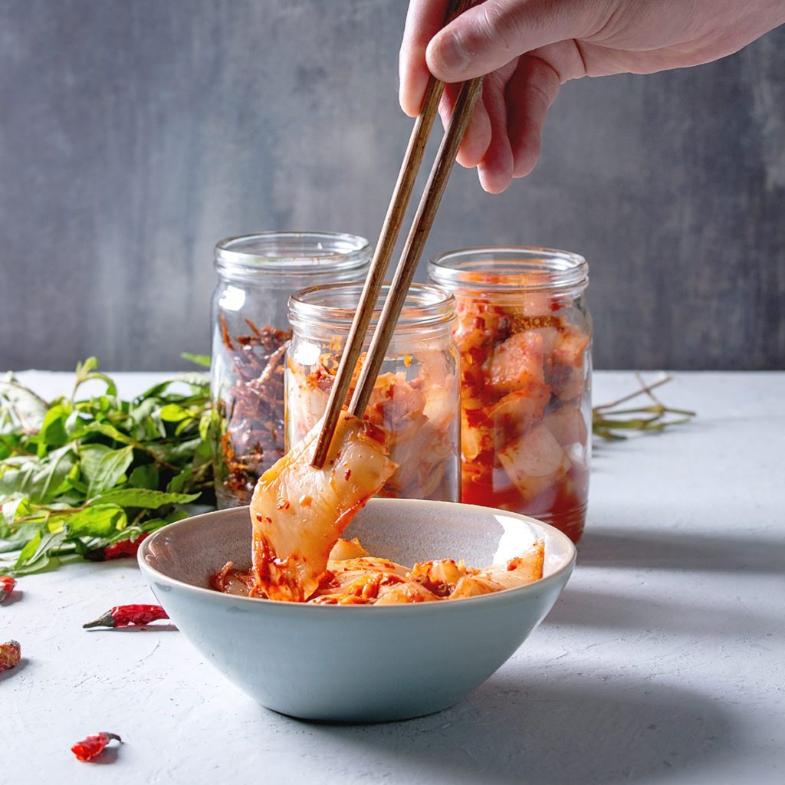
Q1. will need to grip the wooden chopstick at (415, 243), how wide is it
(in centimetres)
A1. The wooden chopstick at (415, 243) measures 0.7 cm across.

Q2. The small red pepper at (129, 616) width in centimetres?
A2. The physical width of the small red pepper at (129, 616) comes out to 0.8 cm.

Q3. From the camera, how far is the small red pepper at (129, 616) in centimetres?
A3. The small red pepper at (129, 616) has a depth from the camera of 71.9 cm.

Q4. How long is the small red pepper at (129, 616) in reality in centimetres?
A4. The real-world length of the small red pepper at (129, 616) comes to approximately 3.6 cm.

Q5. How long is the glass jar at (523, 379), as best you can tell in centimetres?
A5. The object referred to as the glass jar at (523, 379) is roughly 12.6 cm long.

